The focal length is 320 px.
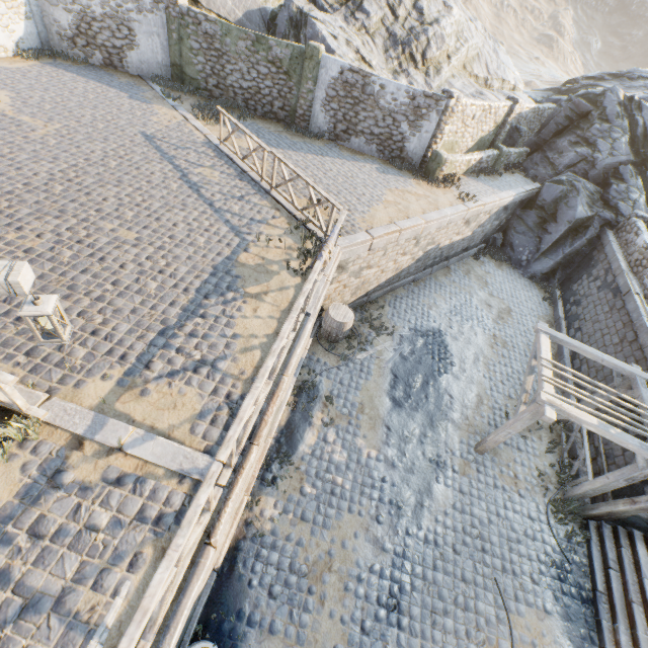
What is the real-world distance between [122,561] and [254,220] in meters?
8.20

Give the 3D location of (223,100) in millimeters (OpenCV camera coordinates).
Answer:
(-4662, -10331, 14992)

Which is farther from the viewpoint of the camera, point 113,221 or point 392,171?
point 392,171

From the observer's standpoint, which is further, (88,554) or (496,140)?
(496,140)

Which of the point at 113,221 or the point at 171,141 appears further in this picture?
the point at 171,141

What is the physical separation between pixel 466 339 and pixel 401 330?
2837mm

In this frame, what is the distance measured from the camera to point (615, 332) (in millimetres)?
12031

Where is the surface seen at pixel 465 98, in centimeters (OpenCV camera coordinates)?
(614, -979, 1408)

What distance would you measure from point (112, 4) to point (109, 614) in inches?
814

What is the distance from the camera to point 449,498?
8.72 metres

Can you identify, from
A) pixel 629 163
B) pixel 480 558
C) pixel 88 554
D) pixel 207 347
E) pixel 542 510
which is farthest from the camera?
pixel 629 163

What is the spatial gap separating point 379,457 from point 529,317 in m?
11.0

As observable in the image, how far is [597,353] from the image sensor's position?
9359 millimetres

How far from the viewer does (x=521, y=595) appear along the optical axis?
759 centimetres

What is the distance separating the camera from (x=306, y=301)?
22.7ft

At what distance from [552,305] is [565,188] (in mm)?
6090

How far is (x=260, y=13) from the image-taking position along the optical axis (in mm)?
15914

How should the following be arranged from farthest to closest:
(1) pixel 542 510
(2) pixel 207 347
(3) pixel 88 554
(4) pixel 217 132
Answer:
(4) pixel 217 132 > (1) pixel 542 510 > (2) pixel 207 347 > (3) pixel 88 554

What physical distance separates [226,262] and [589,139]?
65.4ft

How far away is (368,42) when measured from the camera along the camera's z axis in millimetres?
17469

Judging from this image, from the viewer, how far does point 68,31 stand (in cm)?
1438

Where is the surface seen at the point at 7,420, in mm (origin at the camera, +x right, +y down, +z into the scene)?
(-4578, 1399, 4688)

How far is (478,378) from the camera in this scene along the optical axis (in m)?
11.9
